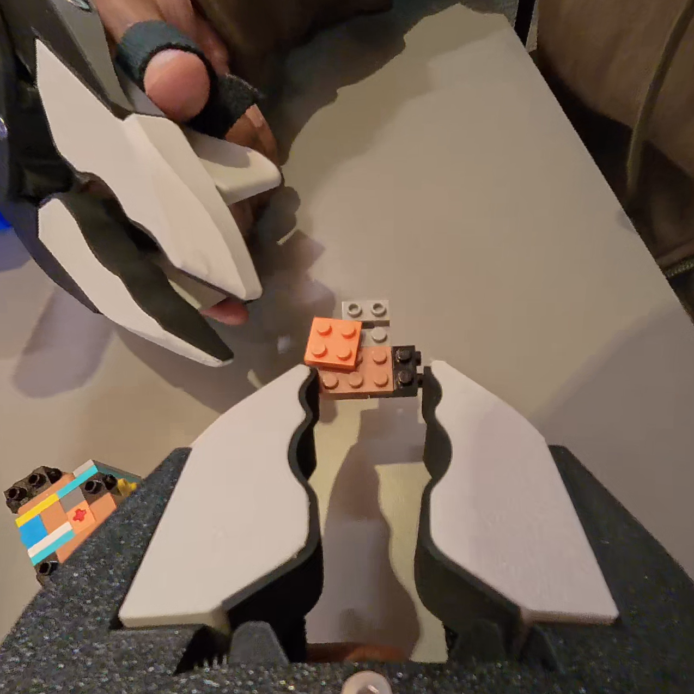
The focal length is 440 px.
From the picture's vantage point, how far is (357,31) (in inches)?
12.81

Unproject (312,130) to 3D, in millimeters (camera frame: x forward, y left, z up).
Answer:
(286, 19, 126)

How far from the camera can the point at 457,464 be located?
0.09 m

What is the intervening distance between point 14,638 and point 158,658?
0.069 ft

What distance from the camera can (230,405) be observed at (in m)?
0.20

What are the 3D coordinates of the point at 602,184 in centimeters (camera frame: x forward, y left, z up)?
(23.3, -13.3, 8.1)

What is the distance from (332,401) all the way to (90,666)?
0.15 metres

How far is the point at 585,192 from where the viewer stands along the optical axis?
0.764ft

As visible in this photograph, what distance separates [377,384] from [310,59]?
0.882ft

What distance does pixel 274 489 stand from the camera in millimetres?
81

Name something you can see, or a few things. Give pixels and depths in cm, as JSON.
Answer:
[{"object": "grey table", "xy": [498, 245], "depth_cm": 22.6}, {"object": "larger multicoloured build", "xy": [66, 512], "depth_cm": 15.6}, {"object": "small lego assembly", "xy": [365, 360], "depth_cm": 14.3}]

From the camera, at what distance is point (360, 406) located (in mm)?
195

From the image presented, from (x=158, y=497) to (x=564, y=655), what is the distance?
71 mm

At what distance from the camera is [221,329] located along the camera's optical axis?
0.741 feet

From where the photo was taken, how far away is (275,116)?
0.976 feet
